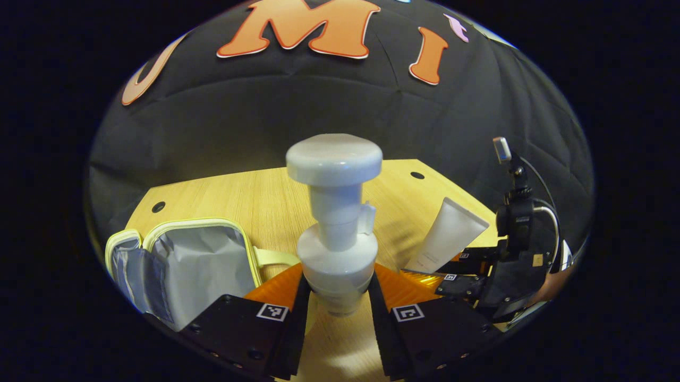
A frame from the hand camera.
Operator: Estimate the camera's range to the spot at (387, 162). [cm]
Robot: Somewhere near 59.7 cm.
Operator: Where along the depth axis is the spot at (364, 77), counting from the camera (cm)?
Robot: The depth is 36.0 cm.
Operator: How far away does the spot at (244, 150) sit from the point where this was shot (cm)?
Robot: The camera is 39.8 cm from the spot at (244, 150).
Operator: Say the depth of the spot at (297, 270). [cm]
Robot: Roughly 12.3 cm from the viewpoint.
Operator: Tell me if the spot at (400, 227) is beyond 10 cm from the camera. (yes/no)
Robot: Yes
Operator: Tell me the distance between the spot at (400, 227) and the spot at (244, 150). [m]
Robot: Around 0.446 m.
